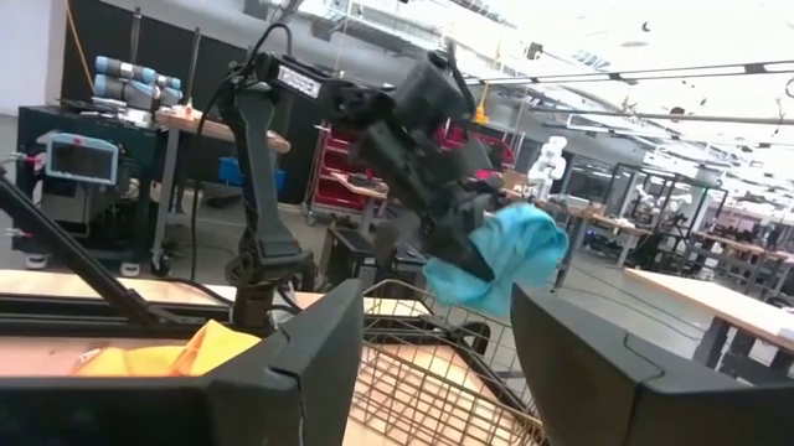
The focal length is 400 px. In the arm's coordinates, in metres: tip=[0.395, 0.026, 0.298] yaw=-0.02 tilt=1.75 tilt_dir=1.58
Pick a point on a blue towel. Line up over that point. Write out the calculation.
Blue towel: pixel (519, 239)
Going straight down, the gripper lands: below the picture
Gap right in the picture ≈ 0.117 m
Gap up in the picture ≈ 0.286 m
Picture right, in the arm's axes = (cos(yaw), sin(yaw)) = (cos(-0.02), sin(-0.02)) = (1.000, -0.020)
Picture up, in the arm's axes = (-sin(yaw), cos(yaw)) = (0.020, 1.000)
Move = gap right · picture right + gap up · picture up = 0.117 · (1.000, -0.020) + 0.286 · (0.020, 1.000) = (0.123, 0.284) m
Goal = tip + move = (0.395, 0.026) + (0.123, 0.284) = (0.518, 0.310) m
Length of the move = √(0.123² + 0.284²) = 0.309 m
Lined up before the move (within 0.02 m)? 0.309 ≥ 0.02, so no
